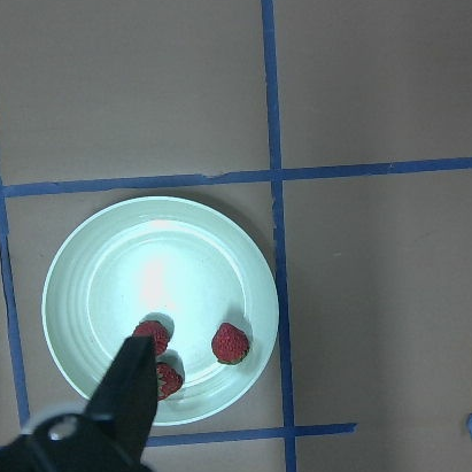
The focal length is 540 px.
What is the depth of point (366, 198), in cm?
46.6
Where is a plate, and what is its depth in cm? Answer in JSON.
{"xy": [164, 268], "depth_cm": 46.2}
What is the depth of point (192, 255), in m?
0.46
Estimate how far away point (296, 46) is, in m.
0.45
